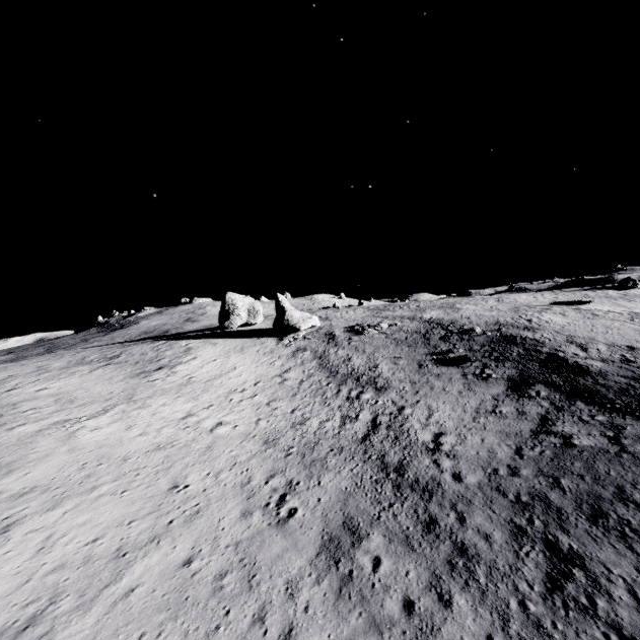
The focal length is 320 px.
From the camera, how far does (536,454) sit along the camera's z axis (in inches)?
642

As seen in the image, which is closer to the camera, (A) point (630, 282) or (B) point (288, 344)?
(B) point (288, 344)

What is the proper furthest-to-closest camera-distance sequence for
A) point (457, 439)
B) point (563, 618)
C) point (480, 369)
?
point (480, 369) → point (457, 439) → point (563, 618)

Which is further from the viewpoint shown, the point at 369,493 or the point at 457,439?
the point at 457,439

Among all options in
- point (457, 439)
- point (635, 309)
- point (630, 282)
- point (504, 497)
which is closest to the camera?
point (504, 497)

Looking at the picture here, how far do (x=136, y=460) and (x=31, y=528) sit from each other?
5.78m

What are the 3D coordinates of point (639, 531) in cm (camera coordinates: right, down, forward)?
(1047, 697, 1067)

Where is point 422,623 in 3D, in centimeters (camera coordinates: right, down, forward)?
(270, 800, 857)

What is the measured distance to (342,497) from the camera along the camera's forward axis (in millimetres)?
14976

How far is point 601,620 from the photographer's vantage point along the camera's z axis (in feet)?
26.6

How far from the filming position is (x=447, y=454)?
17812 millimetres

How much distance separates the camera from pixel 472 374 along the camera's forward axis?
93.2 ft

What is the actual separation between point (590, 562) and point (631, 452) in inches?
318

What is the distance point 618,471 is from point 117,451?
84.2 ft

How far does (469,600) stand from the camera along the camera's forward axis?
358 inches

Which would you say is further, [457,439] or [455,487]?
[457,439]

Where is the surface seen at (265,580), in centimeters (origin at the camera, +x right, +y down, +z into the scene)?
(-176, 842, 1047)

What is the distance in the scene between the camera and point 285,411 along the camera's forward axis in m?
26.1

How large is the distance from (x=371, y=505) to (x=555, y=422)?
42.0ft

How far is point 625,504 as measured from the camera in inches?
472

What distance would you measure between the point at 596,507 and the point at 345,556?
952cm

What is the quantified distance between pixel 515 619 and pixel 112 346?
193ft

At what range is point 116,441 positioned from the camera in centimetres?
2076
